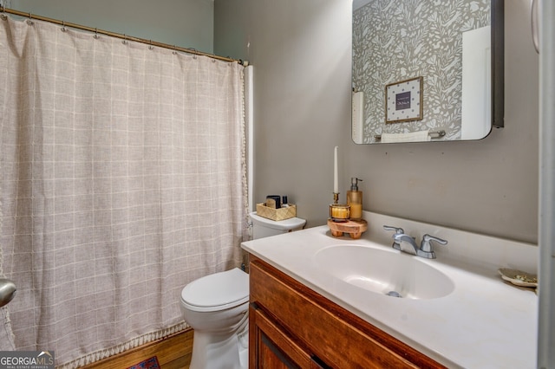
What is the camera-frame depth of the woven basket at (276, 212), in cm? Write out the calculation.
Edge pixels: (255, 211), (296, 213)
True size parallel to the image plane ≈ 24.0 cm
Size in the image = √((296 − 255)² + (213 − 211)²) = 41 px
Focal length ≈ 270 px
Distance = focal length × true size / size in the image = 270 × 24.0 / 41 = 158.0 cm
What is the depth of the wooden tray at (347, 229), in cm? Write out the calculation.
Edge pixels: (327, 226), (367, 226)
True size parallel to the image plane ≈ 16.8 cm
Size in the image = 367 − 327 = 40 px
Distance = focal length × true size / size in the image = 270 × 16.8 / 40 = 113.4 cm
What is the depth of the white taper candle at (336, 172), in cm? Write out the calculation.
Edge pixels: (336, 146), (336, 193)
True size parallel to the image plane ≈ 22.7 cm
Size in the image = 193 − 146 = 47 px
Distance = focal length × true size / size in the image = 270 × 22.7 / 47 = 130.4 cm
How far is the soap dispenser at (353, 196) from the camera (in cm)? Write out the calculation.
Edge pixels: (354, 177), (354, 220)
True size parallel to the image plane ≈ 19.2 cm
Size in the image = 220 − 177 = 43 px
Distance = focal length × true size / size in the image = 270 × 19.2 / 43 = 120.6 cm
